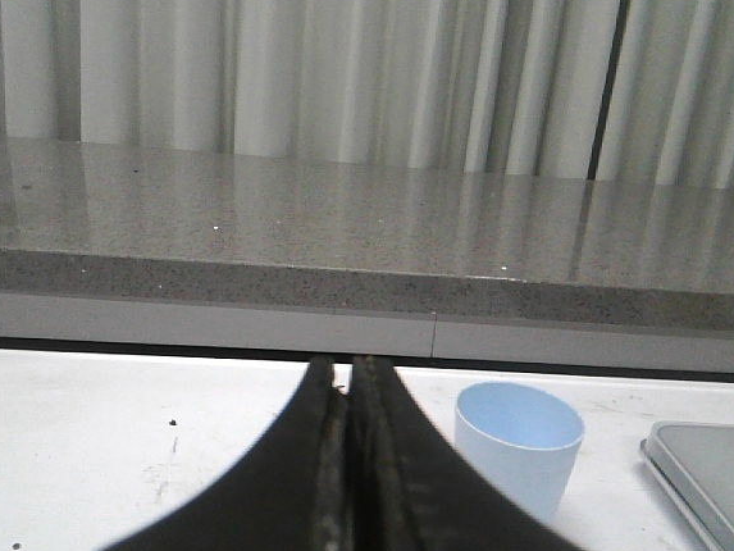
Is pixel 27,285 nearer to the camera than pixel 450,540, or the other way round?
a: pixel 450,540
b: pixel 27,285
a

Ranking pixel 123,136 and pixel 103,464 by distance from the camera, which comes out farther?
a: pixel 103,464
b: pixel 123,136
b

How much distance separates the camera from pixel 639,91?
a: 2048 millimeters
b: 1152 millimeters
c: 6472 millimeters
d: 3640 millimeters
b

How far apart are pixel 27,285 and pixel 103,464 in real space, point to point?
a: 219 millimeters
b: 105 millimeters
a

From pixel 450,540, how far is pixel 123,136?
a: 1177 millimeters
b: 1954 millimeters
a

